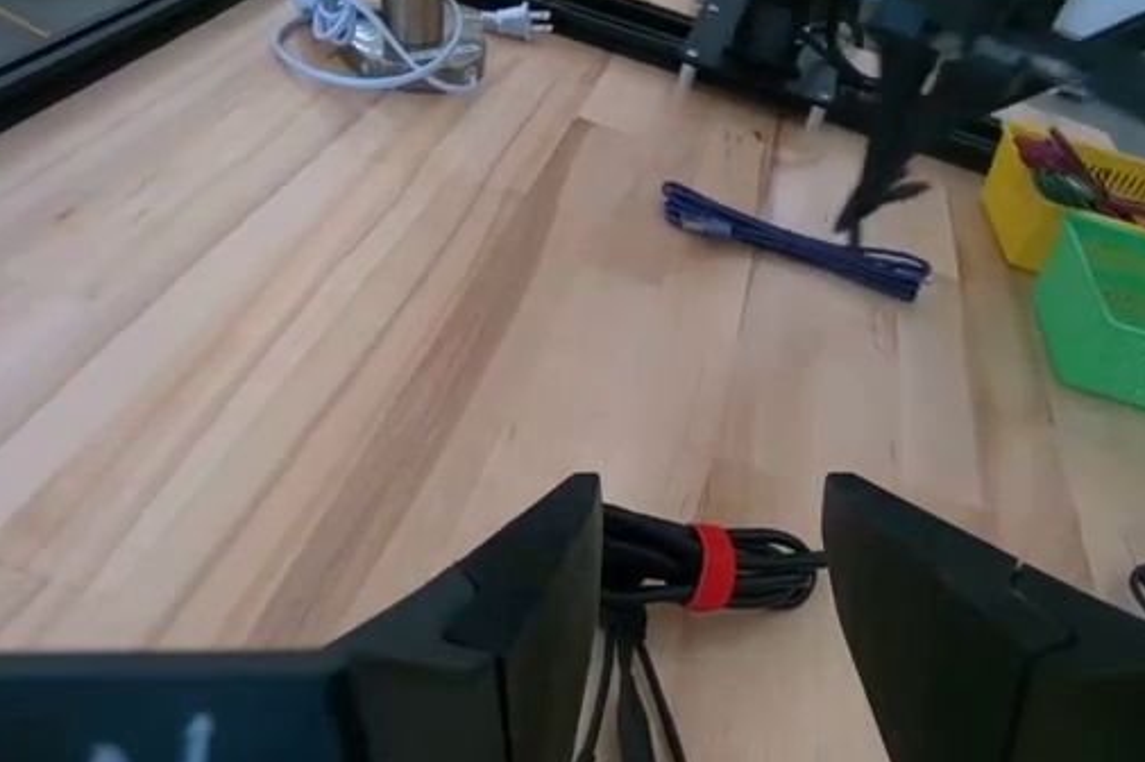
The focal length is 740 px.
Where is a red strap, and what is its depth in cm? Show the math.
Pixel: (719, 556)
Edge pixels: (710, 610), (717, 526)
Span in pixels = sqrt((717 - 710)^2 + (610 - 526)^2) = 84 px
Physical span: about 2.9 cm
Depth = focal length * physical span / span in pixels = 740 * 2.9 / 84 = 25.5 cm
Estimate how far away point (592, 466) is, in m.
0.315
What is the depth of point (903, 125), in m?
0.341
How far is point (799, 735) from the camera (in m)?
0.258
